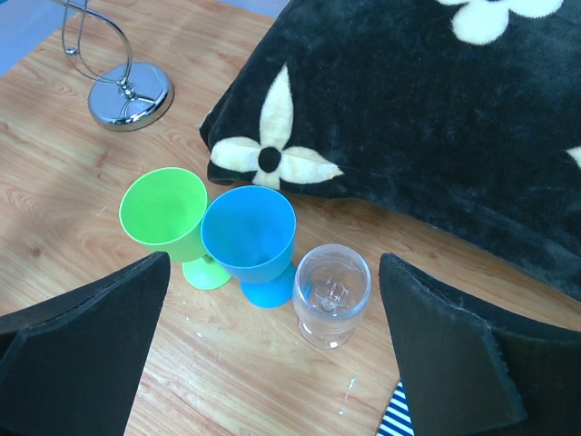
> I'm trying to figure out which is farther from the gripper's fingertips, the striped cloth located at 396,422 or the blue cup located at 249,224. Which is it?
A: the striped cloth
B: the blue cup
A
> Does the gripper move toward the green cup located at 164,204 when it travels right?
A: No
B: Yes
A
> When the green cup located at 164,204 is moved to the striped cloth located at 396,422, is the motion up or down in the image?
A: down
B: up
A
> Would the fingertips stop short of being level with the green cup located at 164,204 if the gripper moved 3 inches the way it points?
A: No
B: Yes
B
